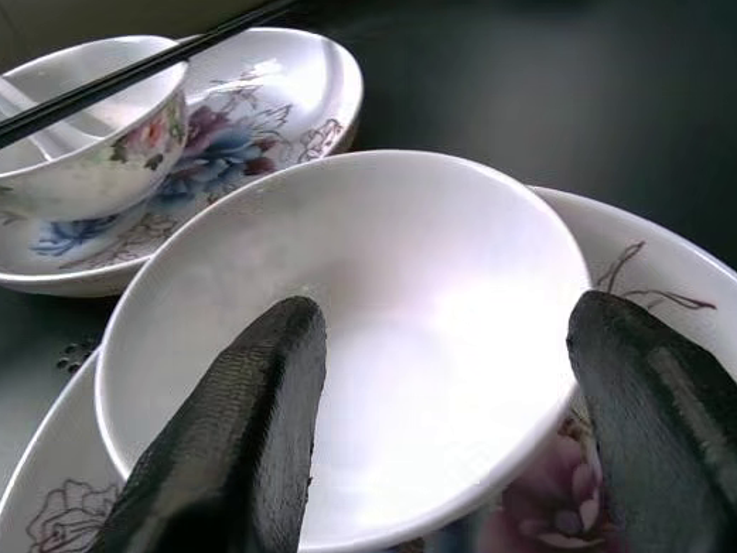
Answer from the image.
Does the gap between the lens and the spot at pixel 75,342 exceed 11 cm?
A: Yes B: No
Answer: A
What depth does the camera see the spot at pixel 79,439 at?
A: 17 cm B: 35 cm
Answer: A
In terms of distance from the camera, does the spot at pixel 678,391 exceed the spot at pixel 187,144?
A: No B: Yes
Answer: A
